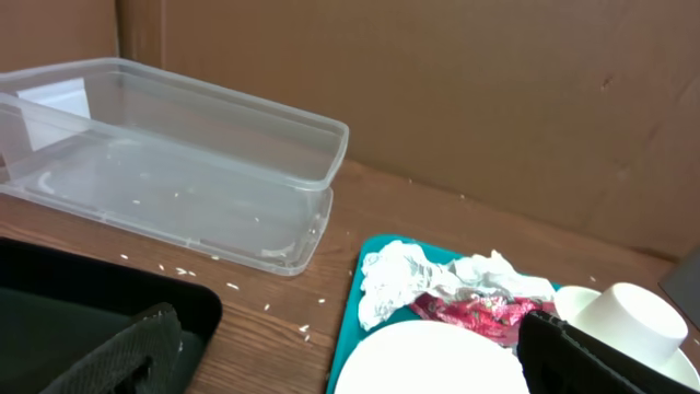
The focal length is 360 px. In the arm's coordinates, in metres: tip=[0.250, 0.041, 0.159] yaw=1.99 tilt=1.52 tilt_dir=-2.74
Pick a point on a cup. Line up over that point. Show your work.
Cup: pixel (629, 317)
Where the gripper would land: below the image
Error right in the image: about 0.259 m
Error up in the image: about 0.135 m
Image right, in the arm's axes = (cos(yaw), sin(yaw)) = (cos(1.99), sin(1.99)) = (-0.407, 0.913)
Image up, in the arm's axes = (-sin(yaw), cos(yaw)) = (-0.913, -0.407)
Move = error right * image right + error up * image up = 0.259 * (-0.407, 0.913) + 0.135 * (-0.913, -0.407) = (-0.229, 0.182) m
Goal = tip + move = (0.250, 0.041) + (-0.229, 0.182) = (0.021, 0.223) m
Distance to move = sqrt((-0.229)^2 + 0.182^2) = 0.293 m
Lined up already (within 0.02 m)? 0.293 >= 0.02, so no
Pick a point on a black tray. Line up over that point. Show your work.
Black tray: pixel (66, 317)
Where the gripper would land: below the image
Error right in the image: about -0.162 m
Error up in the image: about 0.109 m
Image right, in the arm's axes = (cos(yaw), sin(yaw)) = (cos(1.99), sin(1.99)) = (-0.407, 0.913)
Image up, in the arm's axes = (-sin(yaw), cos(yaw)) = (-0.913, -0.407)
Move = error right * image right + error up * image up = -0.162 * (-0.407, 0.913) + 0.109 * (-0.913, -0.407) = (-0.034, -0.192) m
Goal = tip + move = (0.250, 0.041) + (-0.034, -0.192) = (0.216, -0.151) m
Distance to move = sqrt((-0.034)^2 + (-0.192)^2) = 0.195 m
Lined up already (within 0.02 m)? 0.195 >= 0.02, so no
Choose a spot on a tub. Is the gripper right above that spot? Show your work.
Tub: pixel (174, 164)
Where the gripper would land: below the image
Error right in the image: about -0.133 m
Error up in the image: about 0.213 m
Image right, in the arm's axes = (cos(yaw), sin(yaw)) = (cos(1.99), sin(1.99)) = (-0.407, 0.913)
Image up, in the arm's axes = (-sin(yaw), cos(yaw)) = (-0.913, -0.407)
Move = error right * image right + error up * image up = -0.133 * (-0.407, 0.913) + 0.213 * (-0.913, -0.407) = (-0.140, -0.208) m
Goal = tip + move = (0.250, 0.041) + (-0.140, -0.208) = (0.110, -0.167) m
Distance to move = sqrt((-0.140)^2 + (-0.208)^2) = 0.251 m
Lined up (within 0.02 m)? 0.251 >= 0.02, so no
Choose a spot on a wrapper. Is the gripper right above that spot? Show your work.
Wrapper: pixel (476, 312)
Where the gripper would land: below the image
Error right in the image: about 0.160 m
Error up in the image: about 0.170 m
Image right, in the arm's axes = (cos(yaw), sin(yaw)) = (cos(1.99), sin(1.99)) = (-0.407, 0.913)
Image up, in the arm's axes = (-sin(yaw), cos(yaw)) = (-0.913, -0.407)
Move = error right * image right + error up * image up = 0.160 * (-0.407, 0.913) + 0.170 * (-0.913, -0.407) = (-0.220, 0.077) m
Goal = tip + move = (0.250, 0.041) + (-0.220, 0.077) = (0.030, 0.118) m
Distance to move = sqrt((-0.220)^2 + 0.077^2) = 0.233 m
Lined up (within 0.02 m)? 0.233 >= 0.02, so no
